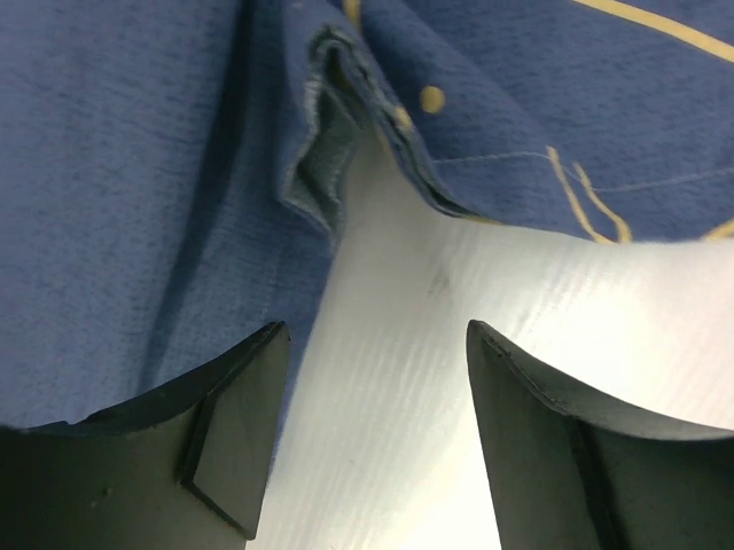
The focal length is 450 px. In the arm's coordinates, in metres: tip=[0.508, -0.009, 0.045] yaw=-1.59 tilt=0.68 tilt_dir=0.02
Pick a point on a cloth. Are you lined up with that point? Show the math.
Cloth: at (179, 138)
Spot straight below the gripper: (378, 317)
Gap right in the picture ≈ -0.048 m
Gap up in the picture ≈ 0.060 m
Picture right, in the arm's axes = (cos(yaw), sin(yaw)) = (cos(-1.59), sin(-1.59)) = (-0.019, -1.000)
Picture up, in the arm's axes = (-sin(yaw), cos(yaw)) = (1.000, -0.019)
Move = gap right × picture right + gap up × picture up = -0.048 × (-0.019, -1.000) + 0.060 × (1.000, -0.019) = (0.061, 0.047) m
New position = tip + move = (0.508, -0.009) + (0.061, 0.047) = (0.569, 0.038) m
Length of the move = √(0.061² + 0.047²) = 0.077 m
Lined up (within 0.02 m)? 0.077 ≥ 0.02, so no
